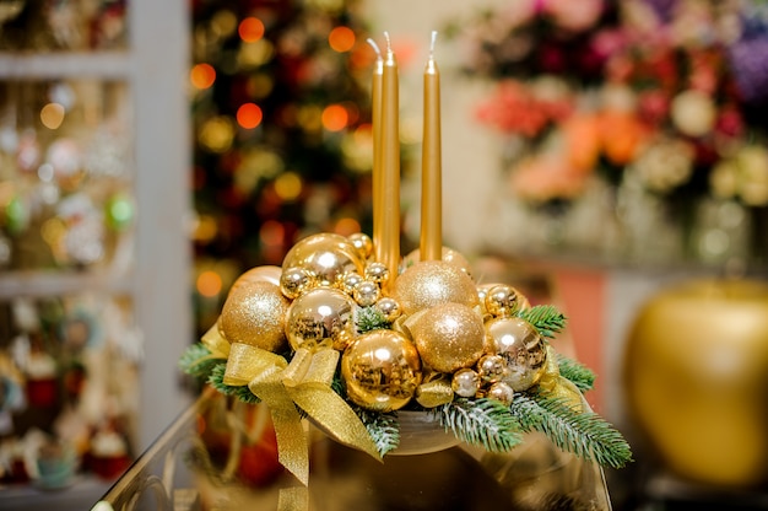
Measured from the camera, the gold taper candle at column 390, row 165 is 113 cm away.
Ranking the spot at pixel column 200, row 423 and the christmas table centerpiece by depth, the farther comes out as the spot at pixel column 200, row 423.
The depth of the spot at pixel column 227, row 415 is 130 cm.
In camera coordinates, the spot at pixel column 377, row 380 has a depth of 102 cm.
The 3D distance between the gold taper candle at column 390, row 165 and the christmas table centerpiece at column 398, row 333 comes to 16 cm.
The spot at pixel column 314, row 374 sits 104 cm from the camera.
